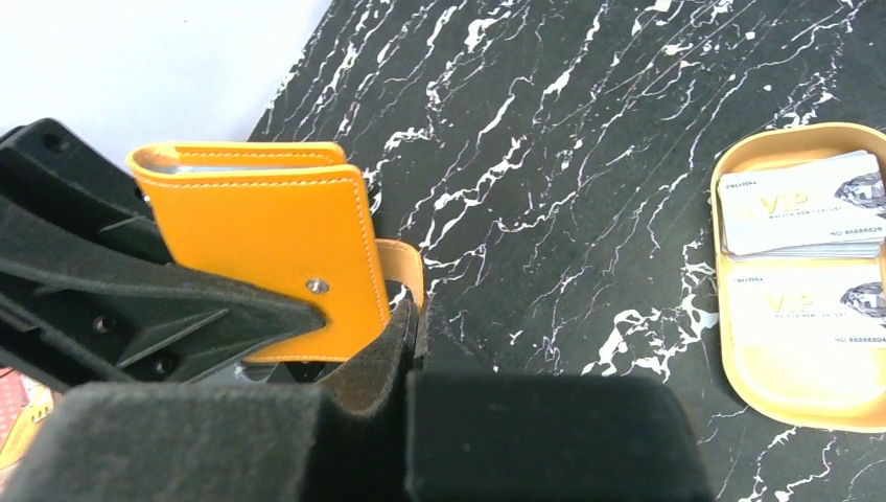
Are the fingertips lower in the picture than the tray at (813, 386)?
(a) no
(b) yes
a
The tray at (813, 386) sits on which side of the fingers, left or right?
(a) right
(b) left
a
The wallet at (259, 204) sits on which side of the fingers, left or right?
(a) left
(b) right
a
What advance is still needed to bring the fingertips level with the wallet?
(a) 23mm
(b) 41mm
a
